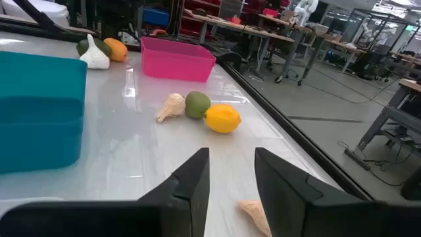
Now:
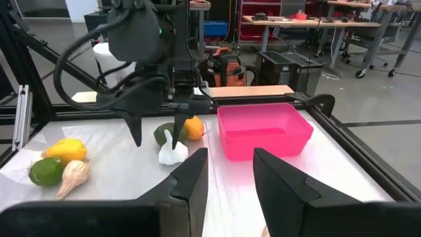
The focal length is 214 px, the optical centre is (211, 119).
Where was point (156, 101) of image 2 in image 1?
moved
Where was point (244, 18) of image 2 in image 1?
[185, 11]
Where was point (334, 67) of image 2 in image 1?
[259, 71]
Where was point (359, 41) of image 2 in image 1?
[280, 53]
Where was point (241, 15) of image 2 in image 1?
[182, 8]
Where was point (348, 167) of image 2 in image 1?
[240, 92]
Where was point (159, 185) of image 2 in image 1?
on the gripper
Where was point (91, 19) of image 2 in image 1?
out of view
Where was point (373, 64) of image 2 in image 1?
[288, 74]
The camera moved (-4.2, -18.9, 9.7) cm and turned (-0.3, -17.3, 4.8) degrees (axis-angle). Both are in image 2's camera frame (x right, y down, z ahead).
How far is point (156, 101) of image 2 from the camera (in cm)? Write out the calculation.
Match in image 1: it moved, so can't triangulate
Depth ≈ 29.2 cm
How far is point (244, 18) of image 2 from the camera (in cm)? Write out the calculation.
Match in image 1: (185, 11)
Lens distortion: small
Corrected for the turn = (185, 11) rotated by (0.3, 17.3, -4.8) degrees = (241, 9)
Disparity in y = 9 - 18 = -9 px, too small to triangulate
Depth ≈ 333.9 cm
